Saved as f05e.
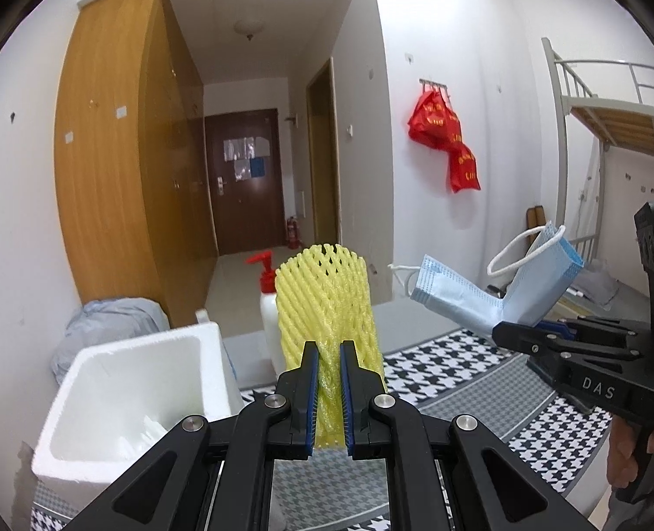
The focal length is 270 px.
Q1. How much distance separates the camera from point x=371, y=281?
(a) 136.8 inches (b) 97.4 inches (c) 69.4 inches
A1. (c)

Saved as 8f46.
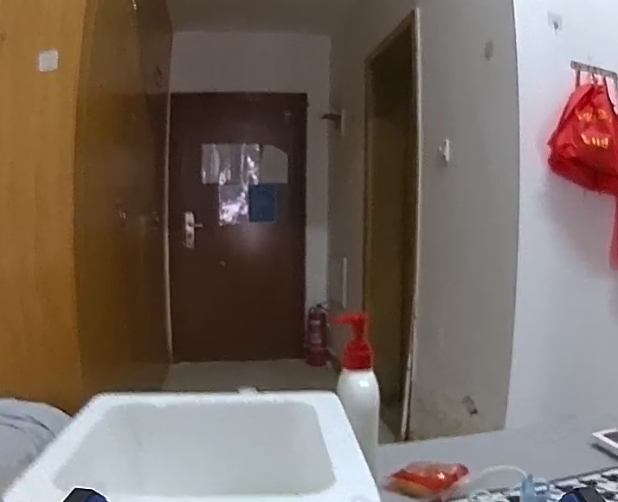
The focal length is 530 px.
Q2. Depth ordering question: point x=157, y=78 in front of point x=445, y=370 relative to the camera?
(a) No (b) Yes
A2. (a)

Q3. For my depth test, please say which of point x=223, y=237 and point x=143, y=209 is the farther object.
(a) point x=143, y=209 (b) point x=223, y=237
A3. (b)

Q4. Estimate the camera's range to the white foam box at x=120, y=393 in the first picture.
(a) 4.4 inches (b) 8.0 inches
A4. (b)

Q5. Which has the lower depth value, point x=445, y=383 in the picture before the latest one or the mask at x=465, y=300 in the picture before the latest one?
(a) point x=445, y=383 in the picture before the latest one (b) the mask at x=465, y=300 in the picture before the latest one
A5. (b)

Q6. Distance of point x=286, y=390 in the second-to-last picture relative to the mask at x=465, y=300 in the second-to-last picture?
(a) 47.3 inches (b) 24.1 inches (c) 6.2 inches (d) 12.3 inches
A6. (c)

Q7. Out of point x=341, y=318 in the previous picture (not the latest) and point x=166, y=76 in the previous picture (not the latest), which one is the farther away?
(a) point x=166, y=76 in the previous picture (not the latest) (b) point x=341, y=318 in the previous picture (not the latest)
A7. (a)

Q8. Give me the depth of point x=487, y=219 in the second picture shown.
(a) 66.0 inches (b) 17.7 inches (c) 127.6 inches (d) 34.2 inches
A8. (a)

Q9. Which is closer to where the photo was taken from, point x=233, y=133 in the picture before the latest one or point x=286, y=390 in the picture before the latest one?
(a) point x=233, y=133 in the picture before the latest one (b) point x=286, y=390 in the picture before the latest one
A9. (b)

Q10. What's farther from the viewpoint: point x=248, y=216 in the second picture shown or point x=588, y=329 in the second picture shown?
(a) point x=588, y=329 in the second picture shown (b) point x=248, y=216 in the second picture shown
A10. (b)

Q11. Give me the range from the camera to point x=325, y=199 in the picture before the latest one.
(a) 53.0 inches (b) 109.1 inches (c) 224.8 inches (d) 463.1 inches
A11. (b)

